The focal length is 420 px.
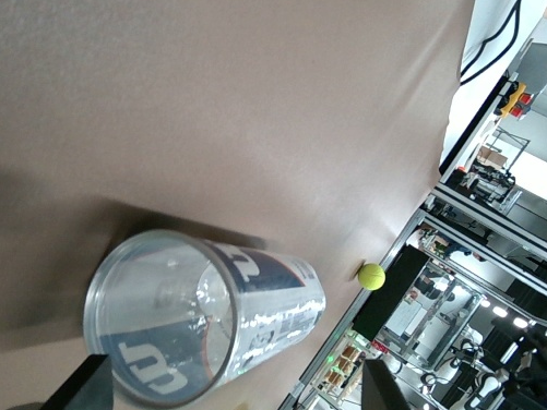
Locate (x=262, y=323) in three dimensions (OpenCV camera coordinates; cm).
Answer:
(-0.6, 6.1, 21.4)

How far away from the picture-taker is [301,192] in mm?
368

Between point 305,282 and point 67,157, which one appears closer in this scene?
point 67,157

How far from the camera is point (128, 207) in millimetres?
184

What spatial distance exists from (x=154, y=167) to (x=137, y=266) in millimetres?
51

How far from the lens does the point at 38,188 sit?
0.458 ft

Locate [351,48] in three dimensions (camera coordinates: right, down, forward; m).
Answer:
(0.052, -0.105, 0.288)

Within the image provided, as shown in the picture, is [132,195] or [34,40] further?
[132,195]

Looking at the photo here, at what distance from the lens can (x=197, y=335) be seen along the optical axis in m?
0.233

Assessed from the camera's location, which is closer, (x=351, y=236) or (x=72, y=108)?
(x=72, y=108)

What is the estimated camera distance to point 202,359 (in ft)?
0.726

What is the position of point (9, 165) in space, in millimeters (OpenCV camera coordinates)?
(-80, -12, 126)

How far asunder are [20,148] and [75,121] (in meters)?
0.019

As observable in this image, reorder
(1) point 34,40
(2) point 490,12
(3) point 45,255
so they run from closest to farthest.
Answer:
1. (1) point 34,40
2. (3) point 45,255
3. (2) point 490,12

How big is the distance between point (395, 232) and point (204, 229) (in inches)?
44.71

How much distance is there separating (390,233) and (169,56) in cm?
112.4

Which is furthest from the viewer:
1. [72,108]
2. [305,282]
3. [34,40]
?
[305,282]

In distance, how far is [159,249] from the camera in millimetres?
204

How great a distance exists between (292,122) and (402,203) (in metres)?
0.811

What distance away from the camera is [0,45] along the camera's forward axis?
107mm

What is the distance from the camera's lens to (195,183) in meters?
0.221

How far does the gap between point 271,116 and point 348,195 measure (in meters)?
0.294

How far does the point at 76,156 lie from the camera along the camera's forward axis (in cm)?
14.6
